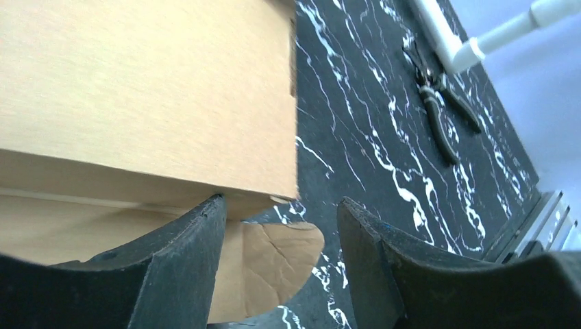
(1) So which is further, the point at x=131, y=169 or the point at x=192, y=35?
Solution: the point at x=192, y=35
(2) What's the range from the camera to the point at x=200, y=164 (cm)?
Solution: around 12.9 cm
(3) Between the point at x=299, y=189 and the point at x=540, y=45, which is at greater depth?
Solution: the point at x=540, y=45
